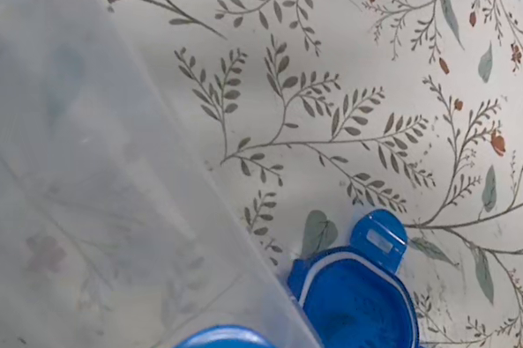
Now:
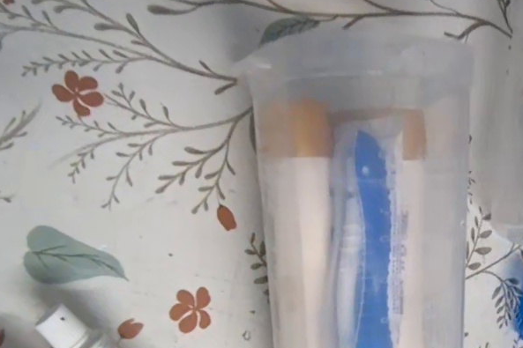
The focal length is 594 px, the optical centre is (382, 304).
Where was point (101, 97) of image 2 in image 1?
out of view
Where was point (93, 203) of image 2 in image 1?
out of view
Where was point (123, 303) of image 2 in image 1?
out of view
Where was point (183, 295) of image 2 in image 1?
out of view
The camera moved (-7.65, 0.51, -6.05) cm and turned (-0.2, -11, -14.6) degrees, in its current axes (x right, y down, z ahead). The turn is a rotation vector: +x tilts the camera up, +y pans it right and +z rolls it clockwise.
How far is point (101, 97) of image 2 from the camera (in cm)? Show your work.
Match in image 1: out of view, so can't triangulate
Depth by eye ≈ 21.0 cm
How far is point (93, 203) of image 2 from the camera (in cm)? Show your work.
Match in image 1: out of view, so can't triangulate
Depth by eye ≈ 21.1 cm
